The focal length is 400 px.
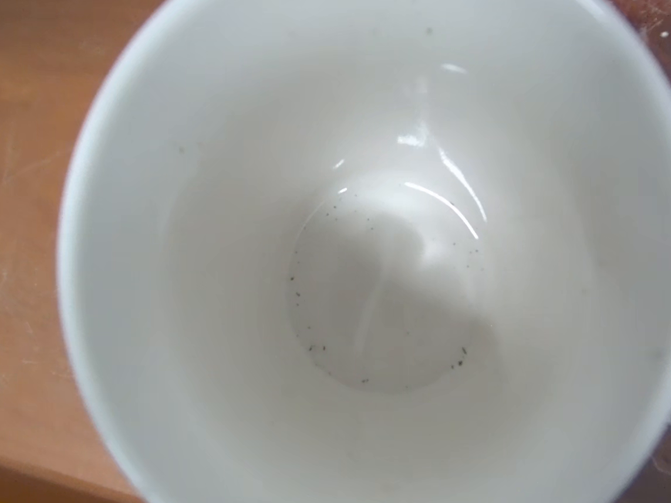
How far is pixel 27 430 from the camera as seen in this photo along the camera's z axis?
0.148 metres

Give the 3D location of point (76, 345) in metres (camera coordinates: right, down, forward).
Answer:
(-0.034, 0.012, 0.056)

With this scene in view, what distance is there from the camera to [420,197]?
0.126 m

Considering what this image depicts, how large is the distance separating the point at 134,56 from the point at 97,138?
0.039 ft

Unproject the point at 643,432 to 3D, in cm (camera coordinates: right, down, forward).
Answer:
(3.8, 2.1, 4.4)

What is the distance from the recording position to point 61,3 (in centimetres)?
17.5

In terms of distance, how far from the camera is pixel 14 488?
140mm

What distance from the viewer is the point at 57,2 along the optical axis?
0.175m

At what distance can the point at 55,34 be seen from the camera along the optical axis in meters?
0.173

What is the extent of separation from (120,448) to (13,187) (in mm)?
152

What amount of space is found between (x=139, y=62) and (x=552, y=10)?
0.195 feet

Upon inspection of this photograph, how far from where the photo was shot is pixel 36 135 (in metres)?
0.167

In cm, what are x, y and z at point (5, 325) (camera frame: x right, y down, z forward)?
(-11.7, 2.5, 15.5)

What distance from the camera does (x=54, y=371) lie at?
0.150m

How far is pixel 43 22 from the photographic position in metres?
0.175
